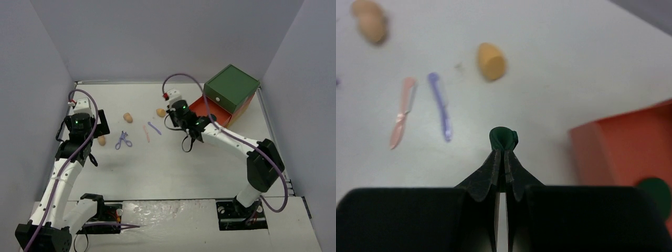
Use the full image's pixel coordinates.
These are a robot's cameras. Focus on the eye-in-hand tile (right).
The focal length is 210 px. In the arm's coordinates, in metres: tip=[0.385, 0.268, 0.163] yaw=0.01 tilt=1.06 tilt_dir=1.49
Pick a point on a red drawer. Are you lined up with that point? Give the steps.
Red drawer: at (622, 147)
Spot straight below the gripper: (486, 160)
Error right in the picture ≈ 0.161 m
Error up in the picture ≈ 0.014 m
Picture right, in the arm's axes = (cos(yaw), sin(yaw)) = (cos(0.01), sin(0.01)) = (1.000, 0.010)
Picture up, in the arm's axes = (-sin(yaw), cos(yaw)) = (-0.010, 1.000)
Move = error right * picture right + error up * picture up = 0.161 * (1.000, 0.010) + 0.014 * (-0.010, 1.000) = (0.161, 0.016) m
Goal = tip + move = (0.385, 0.268) + (0.161, 0.016) = (0.546, 0.284) m
Distance to move = sqrt(0.161^2 + 0.016^2) = 0.162 m
Lined up (within 0.02 m)? 0.162 >= 0.02, so no
